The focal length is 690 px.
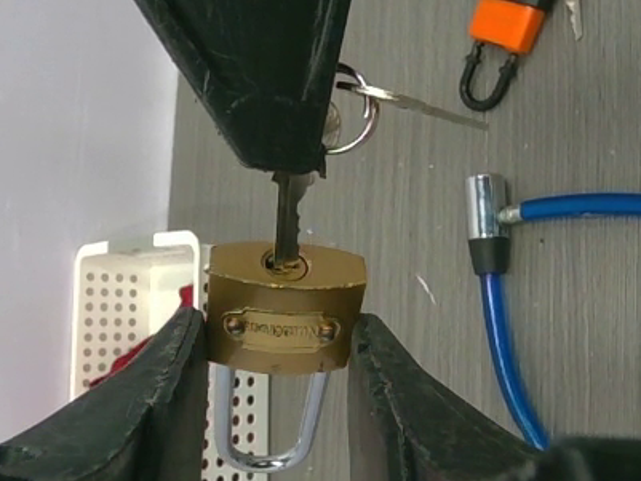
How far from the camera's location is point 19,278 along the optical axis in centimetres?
63.2

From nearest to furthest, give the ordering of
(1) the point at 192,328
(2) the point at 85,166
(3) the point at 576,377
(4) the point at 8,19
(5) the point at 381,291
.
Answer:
(1) the point at 192,328
(3) the point at 576,377
(5) the point at 381,291
(4) the point at 8,19
(2) the point at 85,166

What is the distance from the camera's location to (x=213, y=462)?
52.3 cm

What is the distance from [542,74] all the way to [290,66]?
0.357 meters

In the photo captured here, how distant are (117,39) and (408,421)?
69.4 centimetres

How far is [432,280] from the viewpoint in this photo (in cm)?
47.1

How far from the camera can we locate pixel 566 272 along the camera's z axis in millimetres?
405

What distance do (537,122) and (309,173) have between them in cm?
34.5

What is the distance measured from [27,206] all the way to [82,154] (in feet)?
0.252

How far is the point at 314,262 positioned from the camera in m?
0.132

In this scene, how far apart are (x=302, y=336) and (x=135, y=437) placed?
54 millimetres

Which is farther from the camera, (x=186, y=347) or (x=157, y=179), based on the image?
(x=157, y=179)

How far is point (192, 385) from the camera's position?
126 mm

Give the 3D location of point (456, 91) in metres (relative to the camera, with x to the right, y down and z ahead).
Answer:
(0.090, -0.100, 0.470)

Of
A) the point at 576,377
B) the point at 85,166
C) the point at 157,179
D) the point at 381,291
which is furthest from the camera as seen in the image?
the point at 157,179

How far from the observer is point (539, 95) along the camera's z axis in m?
0.426

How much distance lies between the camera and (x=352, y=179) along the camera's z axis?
20.86 inches

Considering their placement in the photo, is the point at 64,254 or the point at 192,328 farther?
the point at 64,254

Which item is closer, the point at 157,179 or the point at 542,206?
the point at 542,206

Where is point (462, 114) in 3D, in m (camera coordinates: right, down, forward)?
(0.094, -0.083, 0.464)

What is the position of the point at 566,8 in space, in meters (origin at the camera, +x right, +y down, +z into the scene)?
(0.146, -0.137, 0.419)

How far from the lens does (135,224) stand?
2.346 feet

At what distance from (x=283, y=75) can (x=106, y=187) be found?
62.5 centimetres
